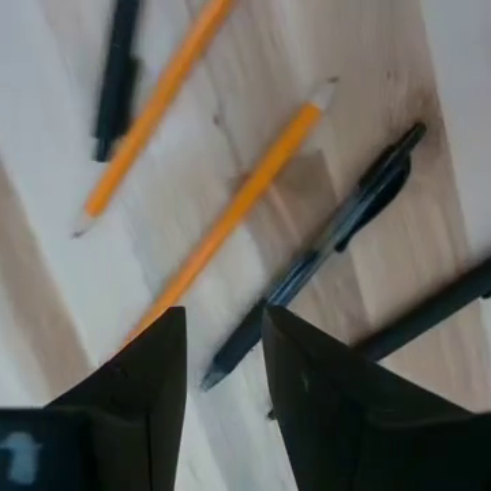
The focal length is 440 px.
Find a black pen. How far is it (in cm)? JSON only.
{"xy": [381, 184], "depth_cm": 16.6}
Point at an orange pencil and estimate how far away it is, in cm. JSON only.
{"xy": [296, 134], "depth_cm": 16.9}
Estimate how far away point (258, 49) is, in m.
0.166
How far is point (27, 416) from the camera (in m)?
0.036
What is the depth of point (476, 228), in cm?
17.1
